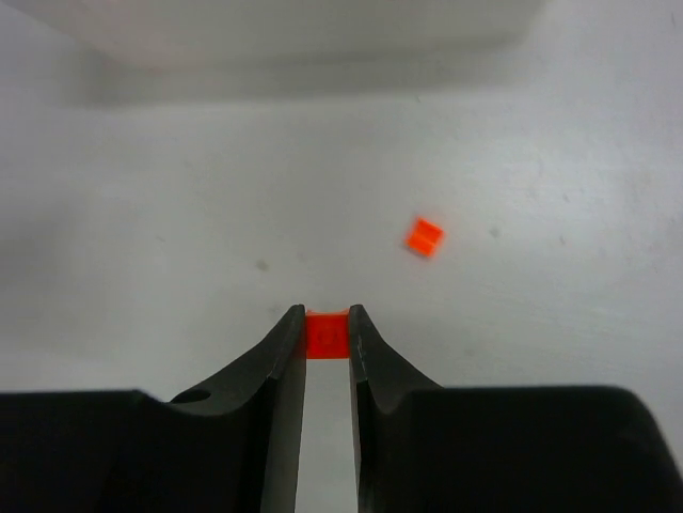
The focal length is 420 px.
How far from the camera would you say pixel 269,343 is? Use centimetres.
10.5 centimetres
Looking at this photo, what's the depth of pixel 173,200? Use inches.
10.2 inches
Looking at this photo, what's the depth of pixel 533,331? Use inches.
8.4 inches
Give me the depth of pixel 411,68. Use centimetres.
22.8 centimetres
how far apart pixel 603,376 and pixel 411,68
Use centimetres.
18.7 centimetres
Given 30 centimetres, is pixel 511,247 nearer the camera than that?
yep
